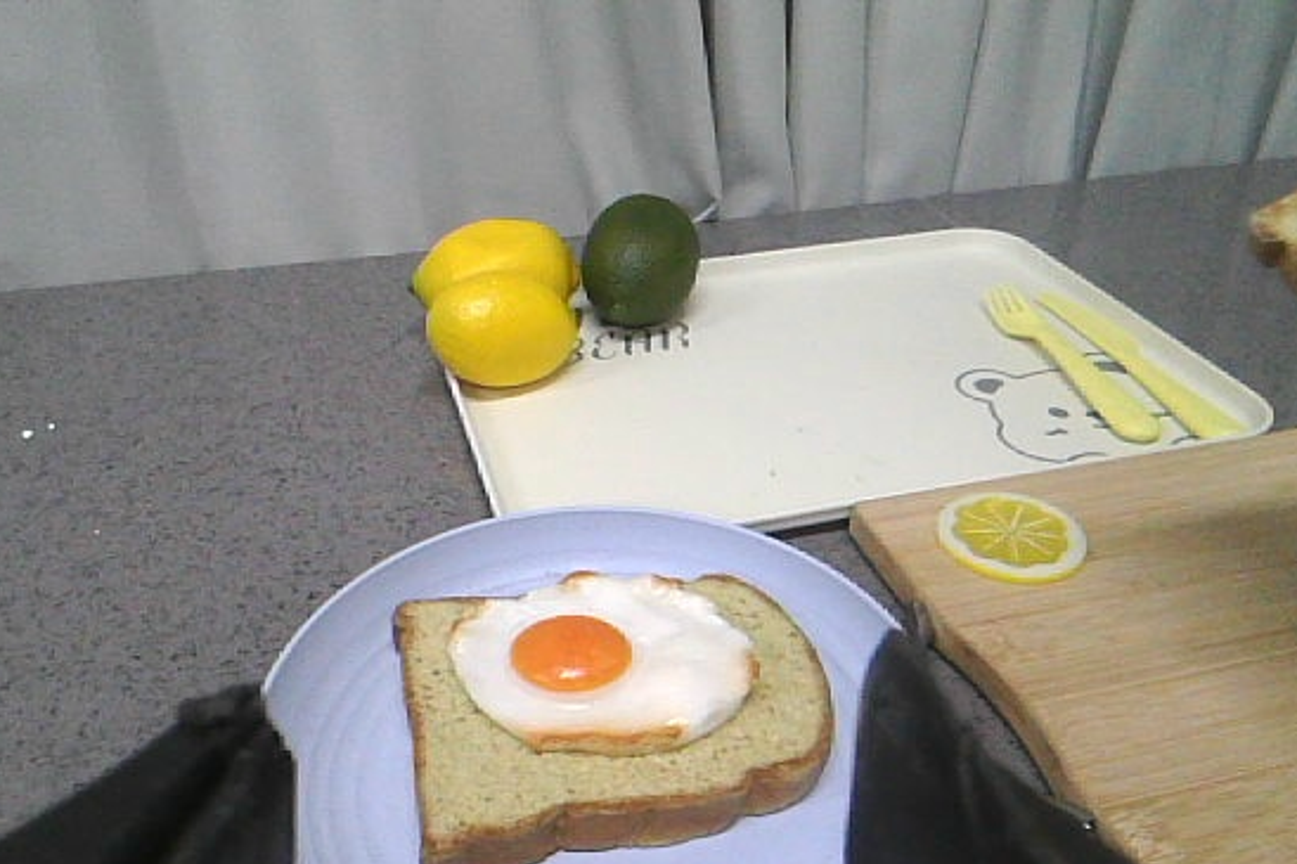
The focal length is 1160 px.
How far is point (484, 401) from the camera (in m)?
0.596
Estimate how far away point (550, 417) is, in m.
0.582
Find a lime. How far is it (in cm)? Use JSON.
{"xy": [644, 242], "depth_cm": 62.6}
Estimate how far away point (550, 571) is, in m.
0.458
